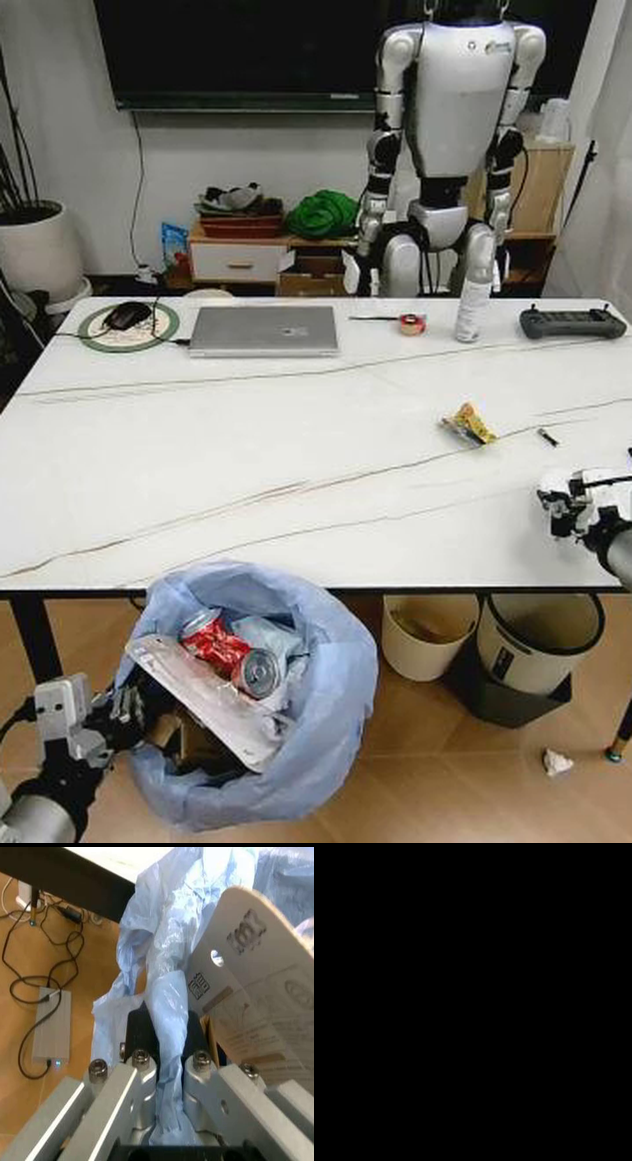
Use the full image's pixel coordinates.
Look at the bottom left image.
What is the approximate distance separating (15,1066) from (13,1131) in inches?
6.69

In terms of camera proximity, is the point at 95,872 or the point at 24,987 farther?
the point at 24,987

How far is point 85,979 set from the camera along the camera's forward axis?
1.052 meters

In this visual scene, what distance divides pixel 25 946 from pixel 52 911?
0.256 meters

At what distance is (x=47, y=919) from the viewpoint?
3.655 ft

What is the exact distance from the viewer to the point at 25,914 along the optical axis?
1.057 m

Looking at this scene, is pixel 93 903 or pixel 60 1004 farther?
pixel 60 1004

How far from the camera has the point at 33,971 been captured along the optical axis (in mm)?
937

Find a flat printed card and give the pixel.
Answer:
(275, 1004)

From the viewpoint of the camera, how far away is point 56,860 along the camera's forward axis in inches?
6.47

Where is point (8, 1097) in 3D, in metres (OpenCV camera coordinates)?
(-0.509, 0.239, 0.682)

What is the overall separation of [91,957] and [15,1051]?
0.526 meters

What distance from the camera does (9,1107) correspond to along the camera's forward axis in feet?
2.206

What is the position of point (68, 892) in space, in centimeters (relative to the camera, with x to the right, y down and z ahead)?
(-8.3, -7.8, 19.1)

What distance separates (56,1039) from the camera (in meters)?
0.807

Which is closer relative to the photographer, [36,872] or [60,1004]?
[36,872]

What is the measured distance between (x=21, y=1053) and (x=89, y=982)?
0.406m

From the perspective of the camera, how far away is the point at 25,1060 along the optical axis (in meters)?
0.759
